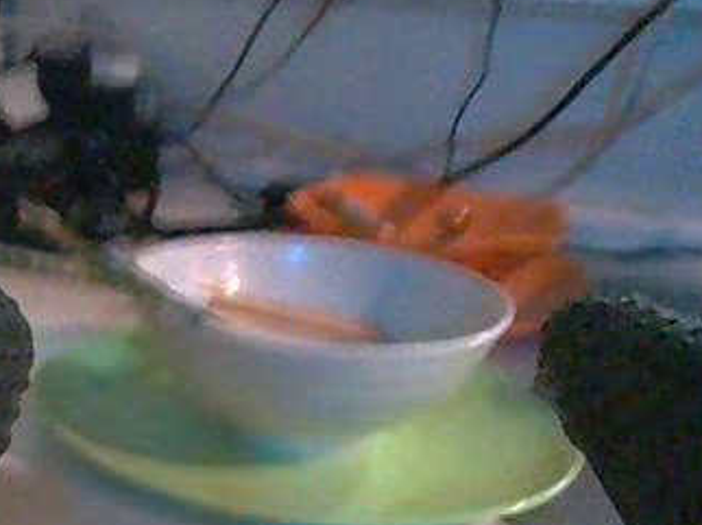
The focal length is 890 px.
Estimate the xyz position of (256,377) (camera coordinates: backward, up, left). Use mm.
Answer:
(-313, -41, 34)

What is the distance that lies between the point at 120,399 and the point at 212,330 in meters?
0.102

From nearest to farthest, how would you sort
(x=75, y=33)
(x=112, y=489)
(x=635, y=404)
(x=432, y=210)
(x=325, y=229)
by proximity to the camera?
(x=635, y=404) < (x=112, y=489) < (x=325, y=229) < (x=432, y=210) < (x=75, y=33)

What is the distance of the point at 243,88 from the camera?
0.836 m

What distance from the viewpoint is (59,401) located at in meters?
0.369

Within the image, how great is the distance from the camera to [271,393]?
31.8 cm

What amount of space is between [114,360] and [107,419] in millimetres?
53

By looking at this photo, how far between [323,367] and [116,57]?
591mm

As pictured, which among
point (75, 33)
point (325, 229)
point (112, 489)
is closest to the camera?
point (112, 489)

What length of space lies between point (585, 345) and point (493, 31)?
2.224ft

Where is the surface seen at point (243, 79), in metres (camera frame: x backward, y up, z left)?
(-0.833, 0.174, 0.104)

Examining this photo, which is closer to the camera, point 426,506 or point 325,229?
point 426,506

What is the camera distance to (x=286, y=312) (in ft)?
1.302

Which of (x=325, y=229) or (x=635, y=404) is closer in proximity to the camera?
(x=635, y=404)

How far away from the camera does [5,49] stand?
0.896m

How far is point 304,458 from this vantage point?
361 millimetres

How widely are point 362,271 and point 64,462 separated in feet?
0.560

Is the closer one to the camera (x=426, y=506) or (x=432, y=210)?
(x=426, y=506)

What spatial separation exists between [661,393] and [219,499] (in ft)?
0.844

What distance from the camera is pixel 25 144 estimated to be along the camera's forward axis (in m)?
0.630

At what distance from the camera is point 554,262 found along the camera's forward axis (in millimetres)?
653

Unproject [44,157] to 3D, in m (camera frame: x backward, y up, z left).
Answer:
(-0.608, 0.075, 0.220)

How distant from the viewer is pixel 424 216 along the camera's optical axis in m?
0.668
